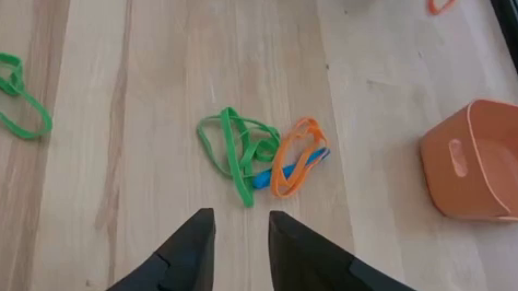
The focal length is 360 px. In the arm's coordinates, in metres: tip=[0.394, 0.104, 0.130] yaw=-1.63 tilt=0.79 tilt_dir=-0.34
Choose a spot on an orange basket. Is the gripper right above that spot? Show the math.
Orange basket: pixel (489, 150)
Spot straight below the gripper: (170, 266)
Gap right in the image ~ 0.336 m
Gap up in the image ~ 0.128 m
Image right, in the arm's axes = (cos(yaw), sin(yaw)) = (cos(-1.63), sin(-1.63)) = (-0.059, -0.998)
Image up, in the arm's axes = (-sin(yaw), cos(yaw)) = (0.998, -0.059)
Move = gap right * image right + gap up * image up = 0.336 * (-0.059, -0.998) + 0.128 * (0.998, -0.059) = (0.108, -0.343) m
Goal = tip + move = (0.394, 0.104) + (0.108, -0.343) = (0.502, -0.239) m
Distance to move = sqrt(0.108**2 + (-0.343)**2) = 0.360 m
Lined up (within 0.02 m)? 0.360 >= 0.02, so no
